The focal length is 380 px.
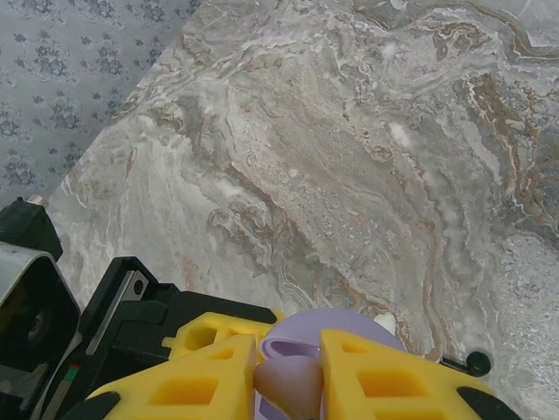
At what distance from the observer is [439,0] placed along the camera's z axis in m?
0.41

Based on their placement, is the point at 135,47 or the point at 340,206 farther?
the point at 135,47

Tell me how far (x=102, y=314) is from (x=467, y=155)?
0.31m

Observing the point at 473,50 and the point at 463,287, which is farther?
the point at 473,50

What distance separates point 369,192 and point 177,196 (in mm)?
239

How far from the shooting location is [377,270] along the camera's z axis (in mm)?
323

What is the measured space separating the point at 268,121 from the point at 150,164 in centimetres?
18.2

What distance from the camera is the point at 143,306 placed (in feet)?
0.46

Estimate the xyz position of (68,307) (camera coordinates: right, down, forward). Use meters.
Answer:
(-0.061, 0.028, 0.109)

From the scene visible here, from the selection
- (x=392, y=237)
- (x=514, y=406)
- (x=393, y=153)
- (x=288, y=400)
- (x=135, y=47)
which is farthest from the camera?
(x=135, y=47)

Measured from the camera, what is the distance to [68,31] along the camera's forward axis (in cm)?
55.6

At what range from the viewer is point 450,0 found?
399mm

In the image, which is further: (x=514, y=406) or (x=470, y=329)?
(x=470, y=329)

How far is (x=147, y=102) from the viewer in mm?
575

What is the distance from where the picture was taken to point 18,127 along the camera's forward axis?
568 millimetres

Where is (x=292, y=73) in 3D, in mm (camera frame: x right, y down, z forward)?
(15, -168, 462)

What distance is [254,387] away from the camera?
0.286ft

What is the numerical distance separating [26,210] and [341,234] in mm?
281

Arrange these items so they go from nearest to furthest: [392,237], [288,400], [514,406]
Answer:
[288,400] → [514,406] → [392,237]

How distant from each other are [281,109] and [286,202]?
0.408ft

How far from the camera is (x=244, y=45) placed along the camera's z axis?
1.716 ft

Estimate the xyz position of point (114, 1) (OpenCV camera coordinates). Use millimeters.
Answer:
(-258, -325, 580)

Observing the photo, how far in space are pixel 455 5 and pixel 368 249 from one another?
0.924 feet
